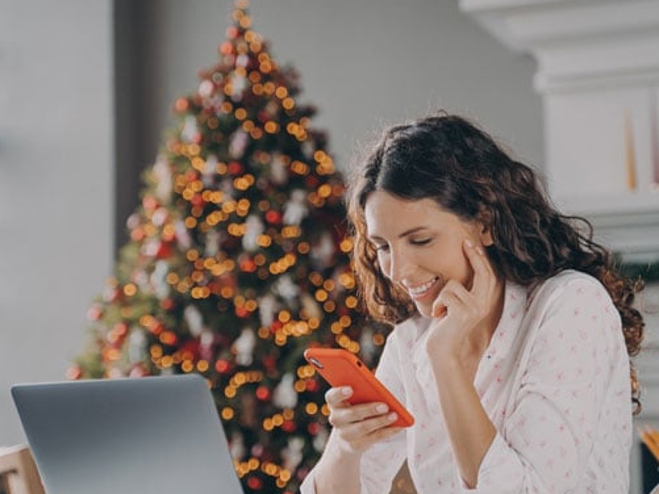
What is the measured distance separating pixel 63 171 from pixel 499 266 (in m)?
3.05

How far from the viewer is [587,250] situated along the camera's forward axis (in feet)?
6.75

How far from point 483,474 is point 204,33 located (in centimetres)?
344

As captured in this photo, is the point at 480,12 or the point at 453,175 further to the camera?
the point at 480,12

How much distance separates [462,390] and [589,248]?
0.47 metres

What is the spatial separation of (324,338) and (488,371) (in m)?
1.83

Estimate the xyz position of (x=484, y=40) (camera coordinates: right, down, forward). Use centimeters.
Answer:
(53, -71, 417)

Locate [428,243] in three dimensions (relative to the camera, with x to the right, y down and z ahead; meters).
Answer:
(0.14, 0.00, 1.79)

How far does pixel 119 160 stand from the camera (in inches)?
181

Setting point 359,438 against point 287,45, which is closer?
point 359,438

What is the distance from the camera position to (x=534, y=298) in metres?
1.80

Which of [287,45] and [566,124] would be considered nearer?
[566,124]

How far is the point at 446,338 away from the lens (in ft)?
5.41

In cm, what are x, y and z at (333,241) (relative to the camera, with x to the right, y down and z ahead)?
(1, -2, 376)

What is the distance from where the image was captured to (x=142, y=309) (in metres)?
3.78

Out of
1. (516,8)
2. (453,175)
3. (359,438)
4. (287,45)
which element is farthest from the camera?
(287,45)

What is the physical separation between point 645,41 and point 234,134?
4.15ft

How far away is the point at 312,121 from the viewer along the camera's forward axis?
4.41 metres

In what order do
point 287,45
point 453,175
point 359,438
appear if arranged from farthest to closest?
point 287,45 → point 453,175 → point 359,438

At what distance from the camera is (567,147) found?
3689 millimetres

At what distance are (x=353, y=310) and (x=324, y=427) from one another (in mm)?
365

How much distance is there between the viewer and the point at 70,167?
4.62 meters

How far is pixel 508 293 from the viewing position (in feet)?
6.04
